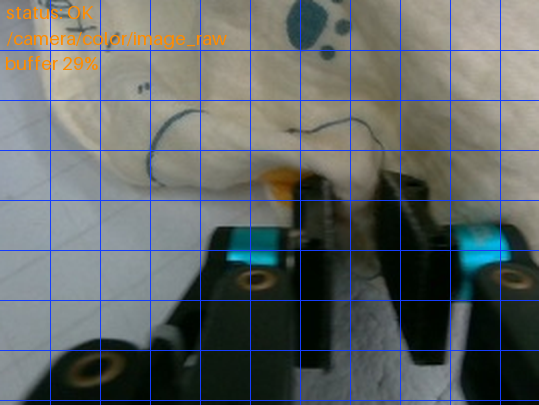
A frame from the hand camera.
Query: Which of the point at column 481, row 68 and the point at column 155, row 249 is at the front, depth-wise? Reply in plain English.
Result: Comparing the point at column 481, row 68 and the point at column 155, row 249, the smaller distance from the camera belongs to the point at column 481, row 68.
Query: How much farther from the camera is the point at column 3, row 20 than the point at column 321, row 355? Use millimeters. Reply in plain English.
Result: Compared with the point at column 321, row 355, the point at column 3, row 20 is farther from the lens by 69 mm.
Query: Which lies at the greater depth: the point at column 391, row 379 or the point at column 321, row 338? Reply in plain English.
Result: Of the pair the point at column 391, row 379 and the point at column 321, row 338, the one farther out is the point at column 391, row 379.
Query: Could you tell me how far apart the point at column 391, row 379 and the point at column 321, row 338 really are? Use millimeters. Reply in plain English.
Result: The point at column 391, row 379 and the point at column 321, row 338 sit about 32 mm from each other.
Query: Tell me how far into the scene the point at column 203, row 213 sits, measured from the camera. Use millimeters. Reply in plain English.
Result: The image puts the point at column 203, row 213 at a depth of 110 mm.
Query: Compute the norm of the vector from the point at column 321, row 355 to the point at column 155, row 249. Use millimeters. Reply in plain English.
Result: The segment joining the point at column 321, row 355 and the point at column 155, row 249 has a length of 54 mm.
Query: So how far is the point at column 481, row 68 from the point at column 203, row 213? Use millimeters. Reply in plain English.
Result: The segment joining the point at column 481, row 68 and the point at column 203, row 213 has a length of 70 mm.
